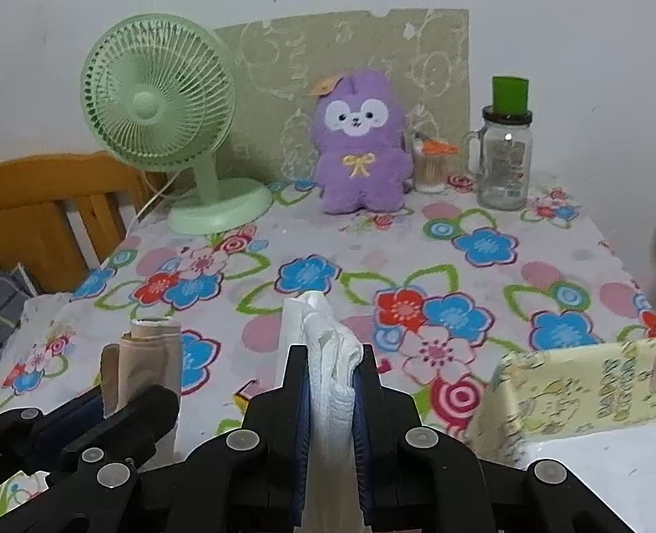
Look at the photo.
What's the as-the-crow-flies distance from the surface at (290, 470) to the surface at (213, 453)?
0.016 m
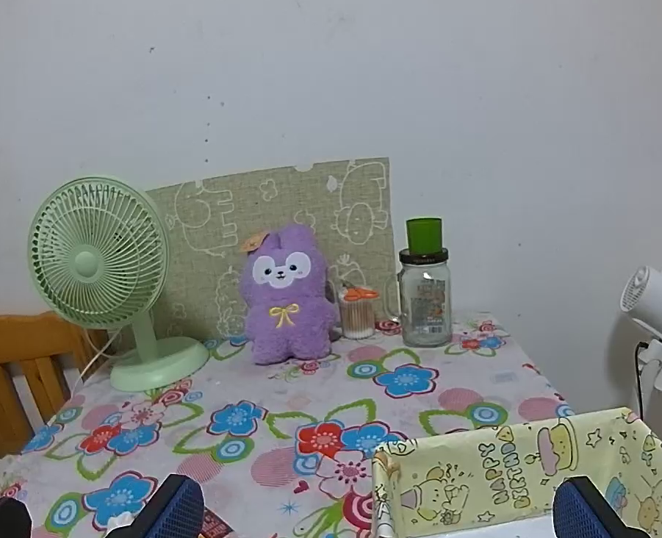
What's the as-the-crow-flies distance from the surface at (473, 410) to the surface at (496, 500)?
0.199 m
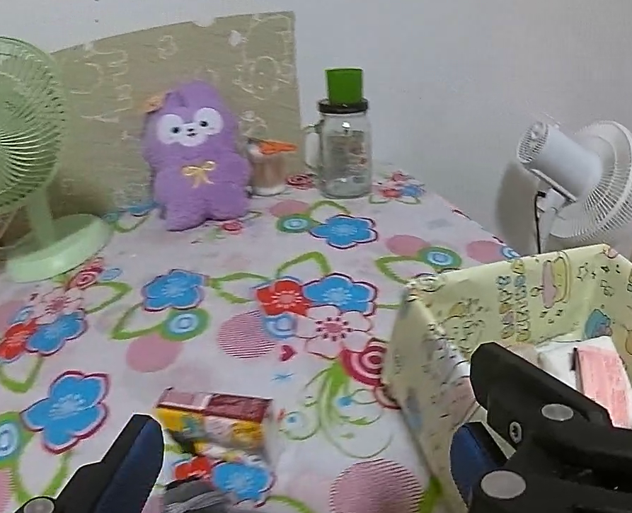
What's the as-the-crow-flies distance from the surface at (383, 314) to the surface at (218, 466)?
0.203 m
